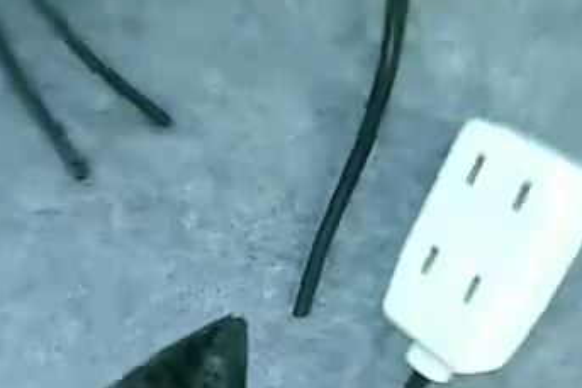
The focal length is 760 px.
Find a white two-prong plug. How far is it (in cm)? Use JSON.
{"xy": [509, 212], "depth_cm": 16.2}
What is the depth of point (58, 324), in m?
0.214
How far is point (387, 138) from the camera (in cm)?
18.8
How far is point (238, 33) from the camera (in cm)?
18.9
